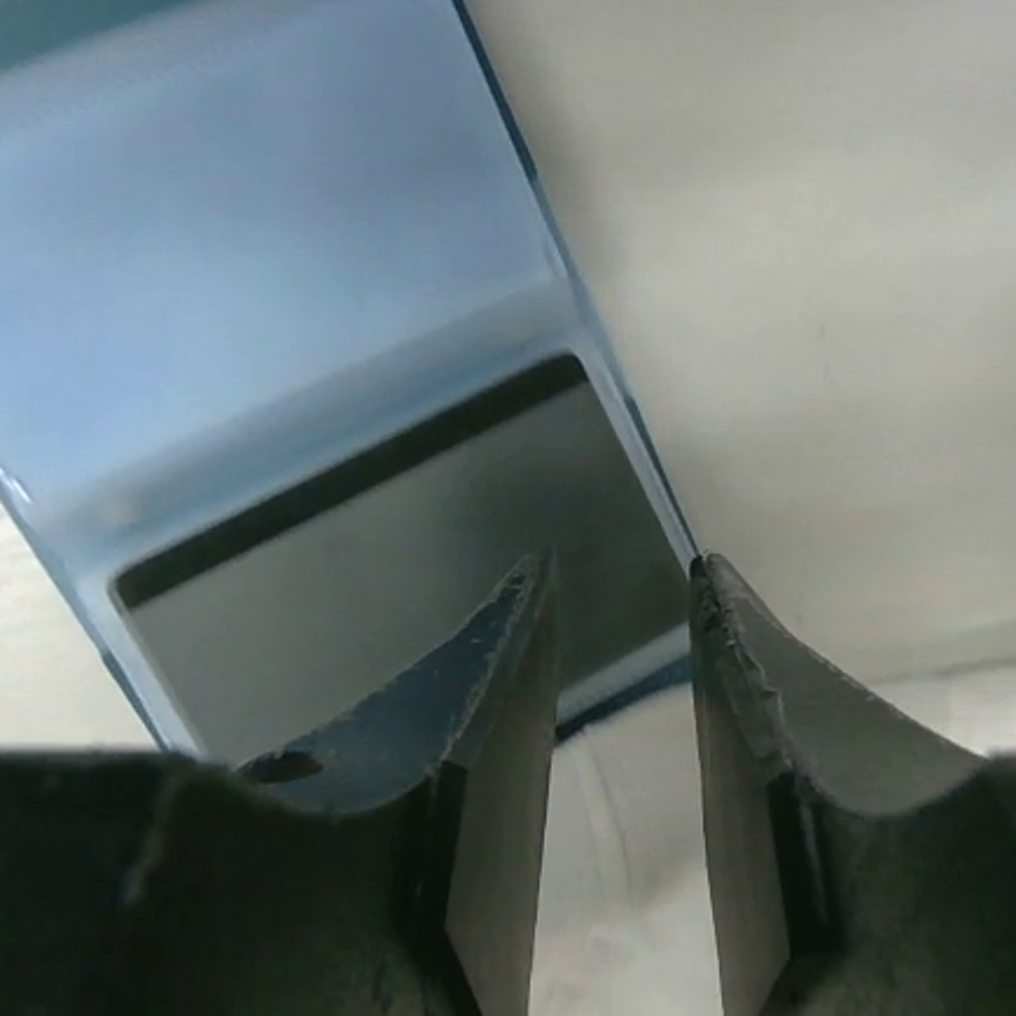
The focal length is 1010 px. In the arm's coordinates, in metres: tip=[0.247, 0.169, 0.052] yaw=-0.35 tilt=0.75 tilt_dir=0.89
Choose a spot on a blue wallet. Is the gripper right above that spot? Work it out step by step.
Blue wallet: at (152, 164)
Going straight down, the gripper lands at: (574, 523)
Error right in the picture ~ -0.063 m
Error up in the picture ~ 0.060 m
Picture right, in the arm's axes = (cos(yaw), sin(yaw)) = (cos(-0.35), sin(-0.35)) = (0.939, -0.343)
Picture up, in the arm's axes = (-sin(yaw), cos(yaw)) = (0.343, 0.939)
Move = error right * picture right + error up * picture up = -0.063 * (0.939, -0.343) + 0.060 * (0.343, 0.939) = (-0.039, 0.078) m
Target = tip + move = (0.247, 0.169) + (-0.039, 0.078) = (0.208, 0.247) m
Length of the move = sqrt((-0.039)**2 + 0.078**2) = 0.087 m
Lined up (within 0.02 m)? 0.087 >= 0.02, so no
